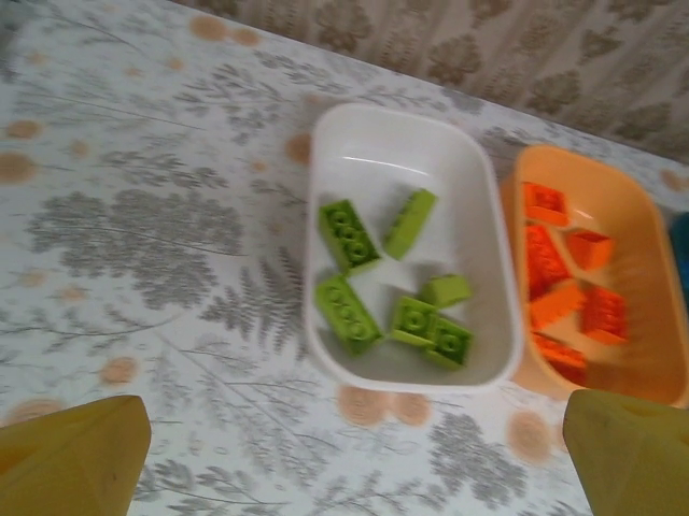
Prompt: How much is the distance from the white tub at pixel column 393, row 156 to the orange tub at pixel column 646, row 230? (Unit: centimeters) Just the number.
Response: 26.6

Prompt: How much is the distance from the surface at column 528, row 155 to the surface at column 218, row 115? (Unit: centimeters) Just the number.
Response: 30.3

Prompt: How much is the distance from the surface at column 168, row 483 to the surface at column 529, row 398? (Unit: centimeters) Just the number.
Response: 29.0

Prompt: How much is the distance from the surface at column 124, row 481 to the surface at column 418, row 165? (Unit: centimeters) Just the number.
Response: 37.7

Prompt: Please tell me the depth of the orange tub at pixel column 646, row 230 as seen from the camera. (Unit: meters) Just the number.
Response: 0.418

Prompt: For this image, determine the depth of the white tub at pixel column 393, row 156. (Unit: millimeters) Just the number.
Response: 412

